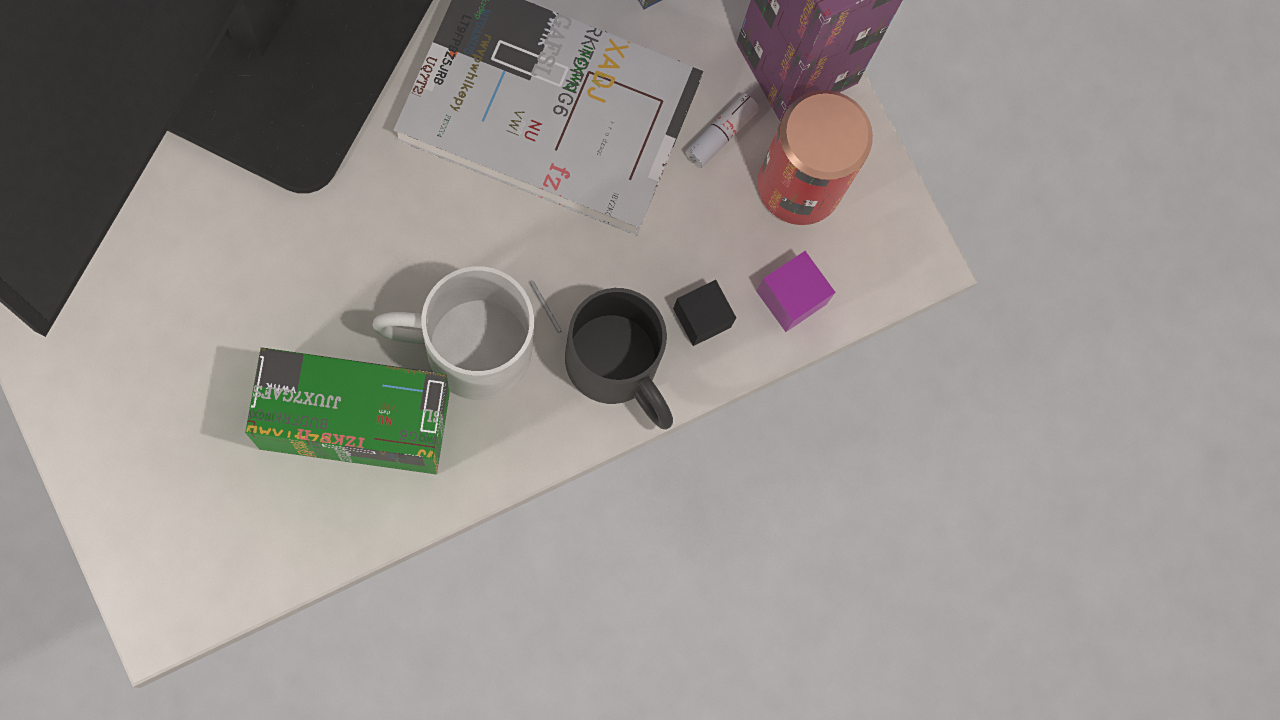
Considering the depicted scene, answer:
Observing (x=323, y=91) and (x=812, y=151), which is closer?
(x=812, y=151)

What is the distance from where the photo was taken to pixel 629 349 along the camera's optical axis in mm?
1325

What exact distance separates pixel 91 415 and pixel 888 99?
3.952ft

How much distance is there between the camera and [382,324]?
49.13 inches

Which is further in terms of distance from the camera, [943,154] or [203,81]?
[943,154]

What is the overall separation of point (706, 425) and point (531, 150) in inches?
32.03

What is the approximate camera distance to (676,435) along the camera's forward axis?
209.0 cm

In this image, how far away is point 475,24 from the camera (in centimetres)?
135.0

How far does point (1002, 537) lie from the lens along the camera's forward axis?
209.3cm

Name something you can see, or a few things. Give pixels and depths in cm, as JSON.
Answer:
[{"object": "mug", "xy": [471, 331], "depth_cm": 131.9}, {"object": "can", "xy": [814, 157], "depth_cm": 124.3}]

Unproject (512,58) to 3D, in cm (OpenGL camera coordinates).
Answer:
(-9.7, 22.8, -134.6)

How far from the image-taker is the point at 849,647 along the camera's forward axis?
6.736ft

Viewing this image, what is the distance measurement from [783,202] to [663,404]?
18.4cm

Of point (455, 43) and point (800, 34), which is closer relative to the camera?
point (800, 34)

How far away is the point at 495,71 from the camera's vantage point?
1.34m

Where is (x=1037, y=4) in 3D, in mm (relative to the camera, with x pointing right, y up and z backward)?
(500, 447, -2238)

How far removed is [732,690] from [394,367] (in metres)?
0.92

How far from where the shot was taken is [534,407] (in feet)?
4.31
